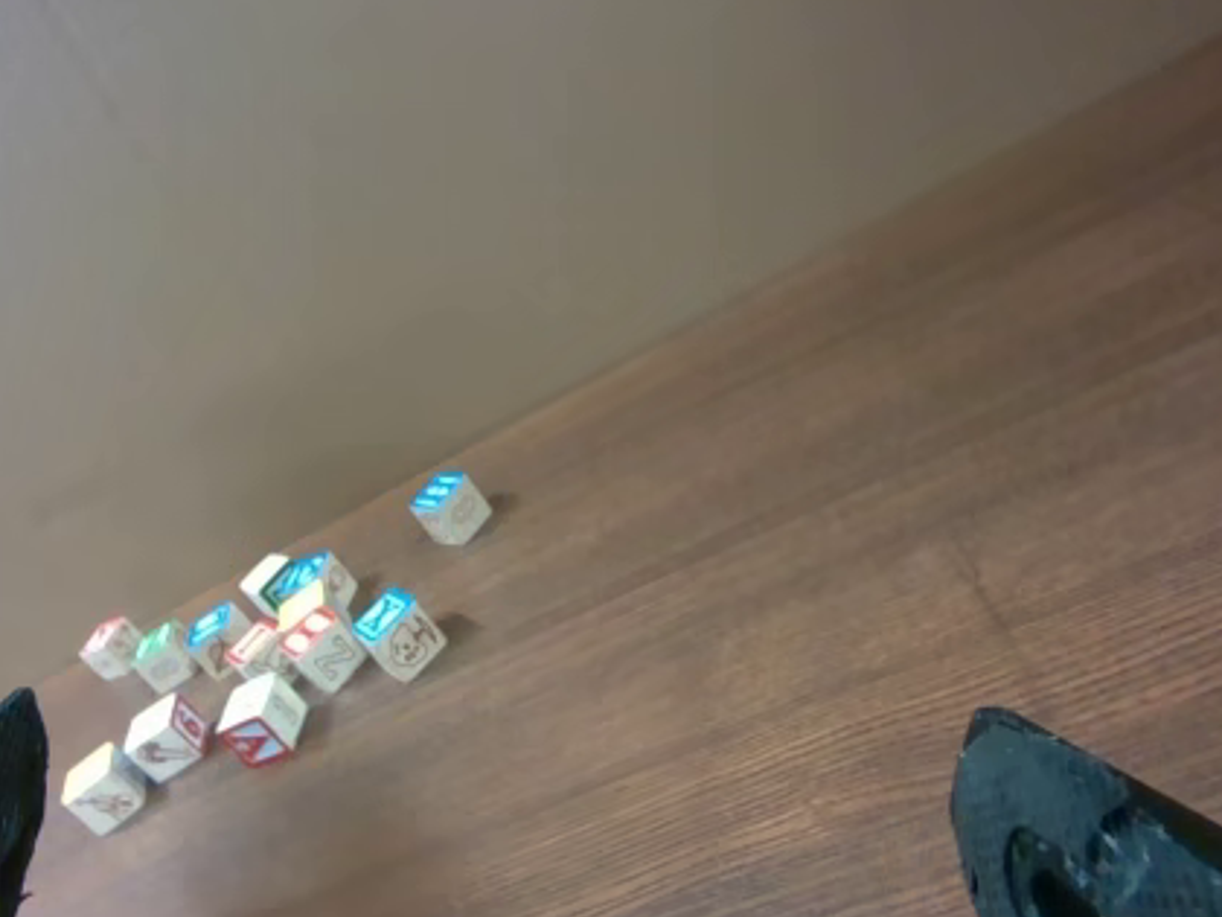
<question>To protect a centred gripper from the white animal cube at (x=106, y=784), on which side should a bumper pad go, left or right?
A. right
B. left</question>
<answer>B</answer>
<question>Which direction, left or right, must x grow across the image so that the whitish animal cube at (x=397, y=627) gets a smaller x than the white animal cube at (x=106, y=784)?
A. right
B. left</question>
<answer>B</answer>
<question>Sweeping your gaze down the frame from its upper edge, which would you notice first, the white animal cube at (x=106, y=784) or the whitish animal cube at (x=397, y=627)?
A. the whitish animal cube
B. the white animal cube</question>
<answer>A</answer>
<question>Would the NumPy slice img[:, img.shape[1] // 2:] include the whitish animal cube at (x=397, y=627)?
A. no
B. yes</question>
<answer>A</answer>
